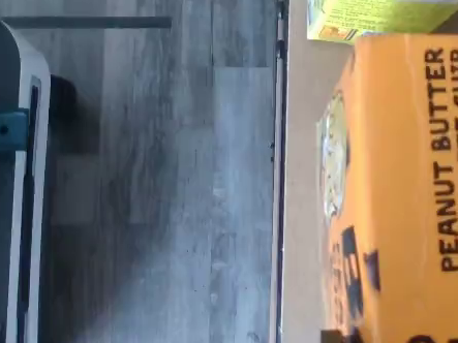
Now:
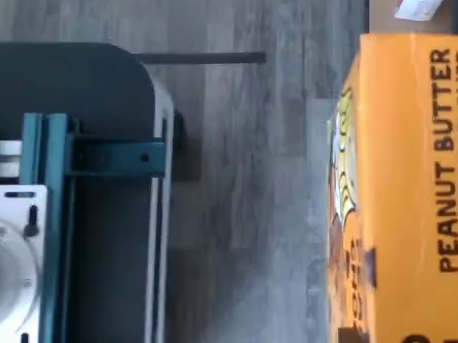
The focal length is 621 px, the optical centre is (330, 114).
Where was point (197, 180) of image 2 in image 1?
[94, 152]
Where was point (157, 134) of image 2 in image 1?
[23, 105]
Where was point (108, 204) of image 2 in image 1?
out of view
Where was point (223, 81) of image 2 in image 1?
[124, 46]
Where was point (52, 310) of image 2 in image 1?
out of view
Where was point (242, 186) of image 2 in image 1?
[144, 158]
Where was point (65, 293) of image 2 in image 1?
out of view
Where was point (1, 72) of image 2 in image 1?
out of view
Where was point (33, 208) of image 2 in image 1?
out of view
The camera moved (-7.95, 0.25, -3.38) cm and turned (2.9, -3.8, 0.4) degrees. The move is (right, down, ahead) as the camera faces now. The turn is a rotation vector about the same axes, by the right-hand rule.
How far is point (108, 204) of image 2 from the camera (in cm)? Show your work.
Same point in image 1: out of view, so can't triangulate
Estimated depth ≈ 68.7 cm
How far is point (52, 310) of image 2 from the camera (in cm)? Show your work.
Same point in image 1: out of view, so can't triangulate
Estimated depth ≈ 60.5 cm
